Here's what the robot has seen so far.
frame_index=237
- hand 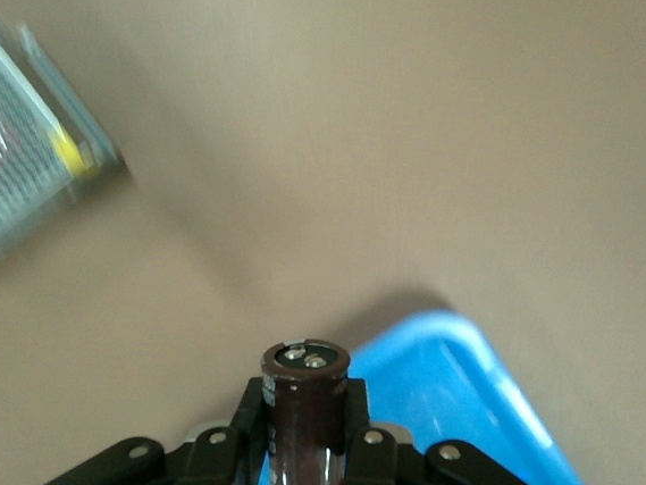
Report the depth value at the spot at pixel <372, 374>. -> 30.0 cm or so.
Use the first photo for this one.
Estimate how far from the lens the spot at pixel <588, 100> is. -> Roughly 27.6 cm from the viewpoint.
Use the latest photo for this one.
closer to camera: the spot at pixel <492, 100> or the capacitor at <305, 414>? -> The capacitor at <305, 414> sits closer.
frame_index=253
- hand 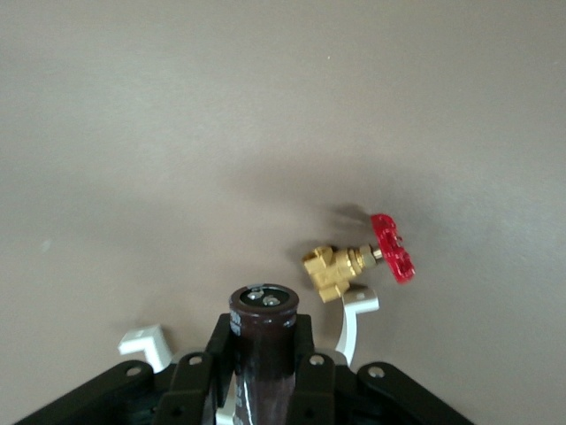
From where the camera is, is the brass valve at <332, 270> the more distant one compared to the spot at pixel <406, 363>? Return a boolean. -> False
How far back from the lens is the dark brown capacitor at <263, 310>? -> It's roughly 13.8 cm from the lens.
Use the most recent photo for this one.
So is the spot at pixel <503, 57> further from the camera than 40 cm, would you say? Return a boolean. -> False
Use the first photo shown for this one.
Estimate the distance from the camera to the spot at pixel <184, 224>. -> Maybe 29.6 cm.
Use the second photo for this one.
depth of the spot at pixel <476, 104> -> 24.9 cm.
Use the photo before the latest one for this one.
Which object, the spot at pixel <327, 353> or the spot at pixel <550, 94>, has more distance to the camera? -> The spot at pixel <550, 94>, I'd say.
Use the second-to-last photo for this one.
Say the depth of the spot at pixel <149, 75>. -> The depth is 28.6 cm.
